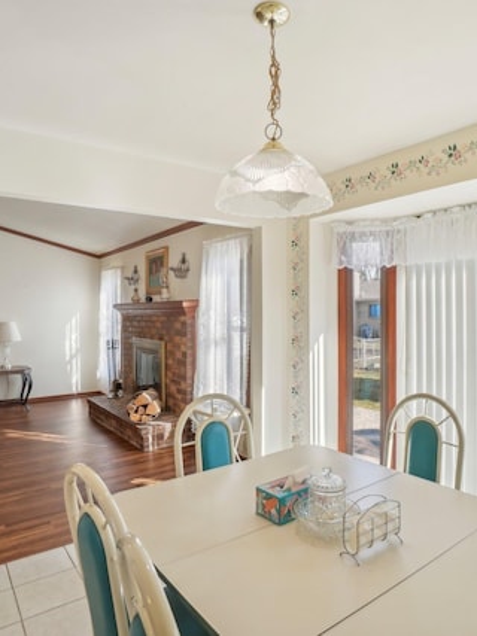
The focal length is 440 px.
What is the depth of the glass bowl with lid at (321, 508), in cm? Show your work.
Opposite edges: (324, 467), (324, 539)
Physical size ≈ 23.5 cm
Size in the image = 539 - 467 = 72 px
Depth = focal length · physical size / size in the image = 440 · 23.5 / 72 = 143.6 cm
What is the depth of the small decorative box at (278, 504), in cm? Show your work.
Opposite edges: (255, 493), (307, 493)
Physical size ≈ 17.9 cm
Size in the image = 307 - 255 = 52 px
Depth = focal length · physical size / size in the image = 440 · 17.9 / 52 = 151.5 cm
